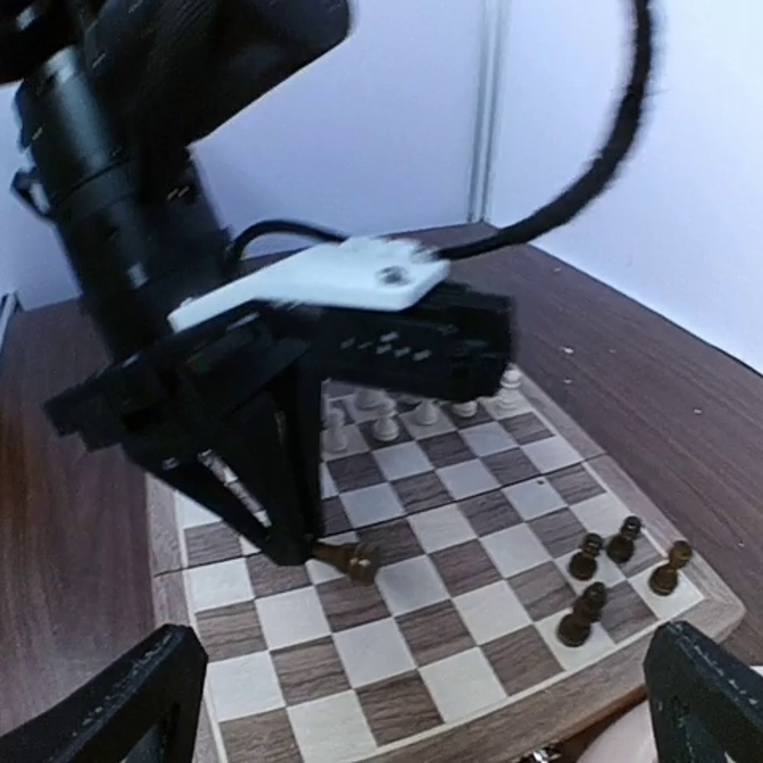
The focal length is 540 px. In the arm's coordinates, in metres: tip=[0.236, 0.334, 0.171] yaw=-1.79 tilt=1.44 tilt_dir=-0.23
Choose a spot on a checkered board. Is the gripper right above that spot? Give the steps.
Checkered board: pixel (436, 660)
Spot straight below the gripper: below the image
Offset right in the image ≈ 0.009 m
Offset up in the image ≈ 0.073 m
Image right, in the arm's axes = (cos(yaw), sin(yaw)) = (cos(-1.79), sin(-1.79)) = (-0.217, -0.976)
Image up, in the arm's axes = (-sin(yaw), cos(yaw)) = (0.976, -0.217)
Move = offset right * image right + offset up * image up = 0.009 * (-0.217, -0.976) + 0.073 * (0.976, -0.217) = (0.069, -0.025) m
Goal = tip + move = (0.236, 0.334) + (0.069, -0.025) = (0.305, 0.309) m
Distance to move = sqrt(0.069^2 + (-0.025)^2) = 0.073 m
Lined up (within 0.02 m)? 0.073 >= 0.02, so no
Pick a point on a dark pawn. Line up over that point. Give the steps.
Dark pawn: pixel (623, 544)
Spot straight below the gripper: below the image
Offset right in the image ≈ 0.111 m
Offset up in the image ≈ 0.130 m
Image right, in the arm's axes = (cos(yaw), sin(yaw)) = (cos(-1.79), sin(-1.79)) = (-0.217, -0.976)
Image up, in the arm's axes = (-sin(yaw), cos(yaw)) = (0.976, -0.217)
Move = offset right * image right + offset up * image up = 0.111 * (-0.217, -0.976) + 0.130 * (0.976, -0.217) = (0.103, -0.137) m
Goal = tip + move = (0.236, 0.334) + (0.103, -0.137) = (0.339, 0.197) m
Distance to move = sqrt(0.103^2 + (-0.137)^2) = 0.171 m
Lined up to begin with (within 0.02 m)? 0.171 >= 0.02, so no
